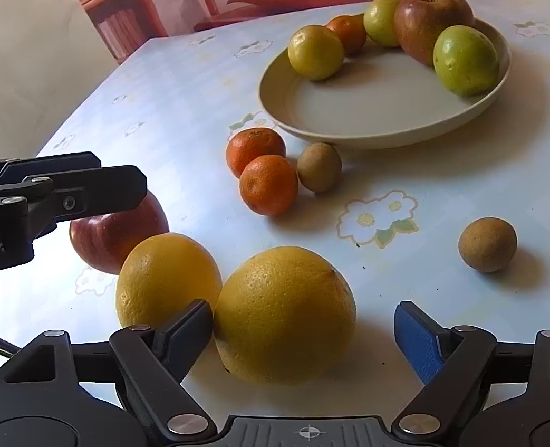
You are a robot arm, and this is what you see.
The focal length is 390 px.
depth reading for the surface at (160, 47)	580 millimeters
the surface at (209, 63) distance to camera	447 millimeters
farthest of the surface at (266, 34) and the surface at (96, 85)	the surface at (96, 85)
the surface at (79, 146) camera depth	439 millimeters
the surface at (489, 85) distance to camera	222 millimeters
